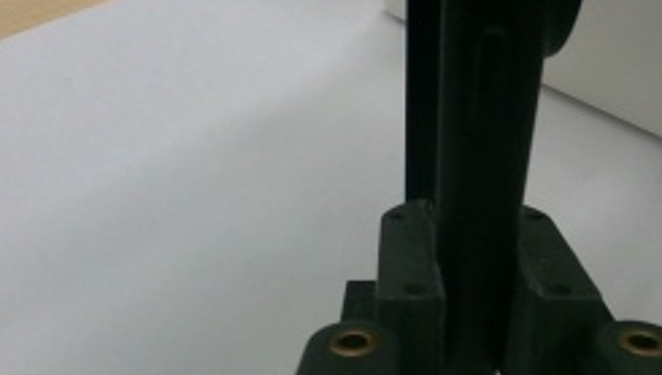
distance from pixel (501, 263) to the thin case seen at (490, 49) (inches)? 1.2 inches.
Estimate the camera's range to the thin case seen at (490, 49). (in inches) 2.6 inches.
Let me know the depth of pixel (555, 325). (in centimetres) 7.2 centimetres.
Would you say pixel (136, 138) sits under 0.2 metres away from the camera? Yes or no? No.
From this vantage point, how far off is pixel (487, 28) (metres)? 0.065 metres.
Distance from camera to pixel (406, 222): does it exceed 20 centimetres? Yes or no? No.
